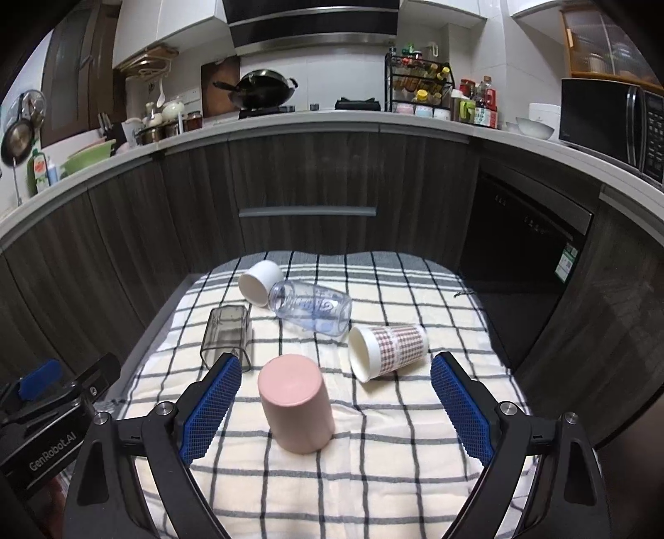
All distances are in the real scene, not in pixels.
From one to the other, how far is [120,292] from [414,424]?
1064 mm

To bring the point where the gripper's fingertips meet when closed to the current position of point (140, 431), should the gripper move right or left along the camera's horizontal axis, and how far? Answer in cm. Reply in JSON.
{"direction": "left", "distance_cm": 6.4}

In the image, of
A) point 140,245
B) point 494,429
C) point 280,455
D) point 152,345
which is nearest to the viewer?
point 494,429

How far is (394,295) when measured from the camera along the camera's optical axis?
470mm

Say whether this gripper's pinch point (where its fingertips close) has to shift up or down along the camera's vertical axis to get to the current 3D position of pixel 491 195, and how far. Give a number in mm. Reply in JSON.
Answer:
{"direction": "up", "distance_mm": 355}

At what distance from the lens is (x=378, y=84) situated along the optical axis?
1.093 meters

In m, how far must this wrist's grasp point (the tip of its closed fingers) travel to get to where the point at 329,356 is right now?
0.240

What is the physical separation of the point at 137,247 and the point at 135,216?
0.135 m

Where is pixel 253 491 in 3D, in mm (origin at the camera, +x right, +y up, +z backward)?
(-88, -221, -197)

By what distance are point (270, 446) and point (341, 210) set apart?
3.009 feet

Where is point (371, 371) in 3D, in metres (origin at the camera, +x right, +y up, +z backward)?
(0.042, -0.102, -0.290)

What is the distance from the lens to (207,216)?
41.28 inches

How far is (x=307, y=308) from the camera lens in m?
0.383

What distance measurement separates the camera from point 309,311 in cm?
38.3

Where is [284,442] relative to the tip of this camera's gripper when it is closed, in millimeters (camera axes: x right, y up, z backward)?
(-55, -130, -101)

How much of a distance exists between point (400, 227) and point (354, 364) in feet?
2.665

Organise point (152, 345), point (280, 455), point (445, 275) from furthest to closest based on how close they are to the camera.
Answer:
point (152, 345) > point (445, 275) > point (280, 455)

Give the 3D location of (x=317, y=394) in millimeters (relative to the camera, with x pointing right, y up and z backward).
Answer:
(-16, -91, -201)

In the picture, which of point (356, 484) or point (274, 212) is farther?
point (274, 212)

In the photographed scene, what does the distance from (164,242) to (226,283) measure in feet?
2.649

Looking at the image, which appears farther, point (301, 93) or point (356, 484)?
point (301, 93)

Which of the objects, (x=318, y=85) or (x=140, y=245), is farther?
(x=318, y=85)

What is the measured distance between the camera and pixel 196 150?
86.0 cm

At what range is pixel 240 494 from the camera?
7.52 inches

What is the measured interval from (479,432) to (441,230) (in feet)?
3.534

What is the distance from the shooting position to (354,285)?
0.499 meters

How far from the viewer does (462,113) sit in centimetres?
82.3
